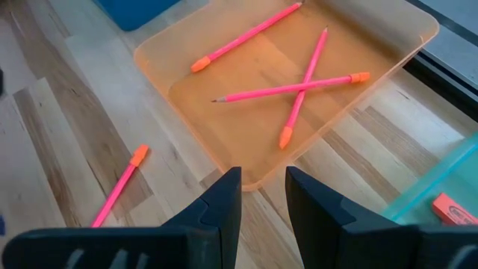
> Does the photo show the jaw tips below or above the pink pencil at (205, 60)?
below
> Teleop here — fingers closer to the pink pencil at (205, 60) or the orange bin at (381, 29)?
the pink pencil
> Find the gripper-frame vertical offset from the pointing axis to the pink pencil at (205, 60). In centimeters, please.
up: 3.6 cm
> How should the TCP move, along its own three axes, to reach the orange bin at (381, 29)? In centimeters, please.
right: 15.5 cm, then up: 7.3 cm, then forward: 22.1 cm
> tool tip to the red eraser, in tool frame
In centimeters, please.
right: 17.6 cm, then down: 8.5 cm, then forward: 8.1 cm
